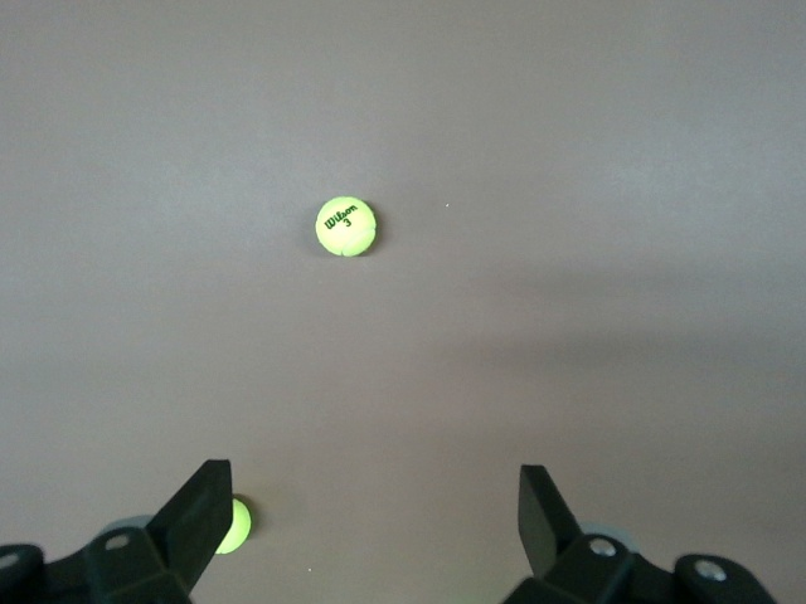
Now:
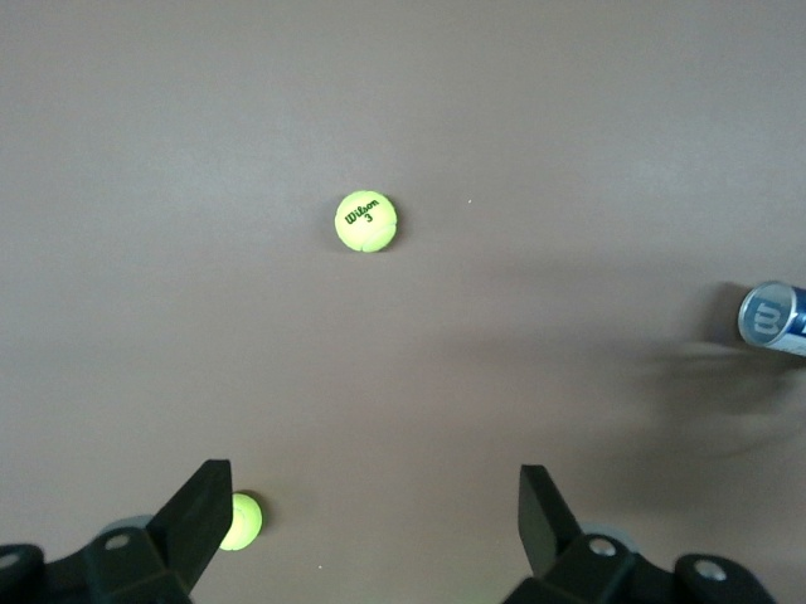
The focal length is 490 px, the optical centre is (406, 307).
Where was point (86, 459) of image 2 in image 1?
[77, 466]
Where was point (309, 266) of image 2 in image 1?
[292, 271]
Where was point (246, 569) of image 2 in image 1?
[236, 572]
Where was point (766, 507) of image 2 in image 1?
[748, 501]
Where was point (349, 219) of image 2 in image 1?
[328, 224]
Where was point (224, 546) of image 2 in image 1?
[219, 548]
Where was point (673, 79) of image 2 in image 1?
[641, 83]
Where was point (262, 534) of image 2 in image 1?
[251, 537]
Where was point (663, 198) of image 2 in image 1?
[636, 198]
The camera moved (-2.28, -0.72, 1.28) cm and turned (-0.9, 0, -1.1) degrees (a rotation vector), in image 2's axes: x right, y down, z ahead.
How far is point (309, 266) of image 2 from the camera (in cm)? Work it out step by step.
In image 1: (292, 271)
Lens distortion: small
Corrected for the turn = (292, 271) rotated by (0.9, 0, 1.1) degrees = (293, 261)
Disparity in x = 293 - 309 = -16 px
Pixels from centre = 293 - 406 = -113 px
Depth = (focal length * move right - pixels from centre * move ahead) / disparity = (490 * (-2.28) - (-113) * 1.28) / (-16) = (-1117.2 - (-144.64)) / (-16) = -972.56 / (-16) = 60.8 cm
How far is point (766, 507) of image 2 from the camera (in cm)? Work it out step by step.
In image 1: (748, 501)
Lens distortion: small
Corrected for the turn = (748, 501) rotated by (0.9, 0, 1.1) degrees = (742, 499)
Disparity in x = 742 - 766 = -24 px
Pixels from centre = 742 - 406 = 336 px
Depth = (focal length * move right - pixels from centre * move ahead) / disparity = (490 * (-2.28) - 336 * 1.28) / (-24) = (-1117.2 - 430.08) / (-24) = -1547.28 / (-24) = 64.5 cm
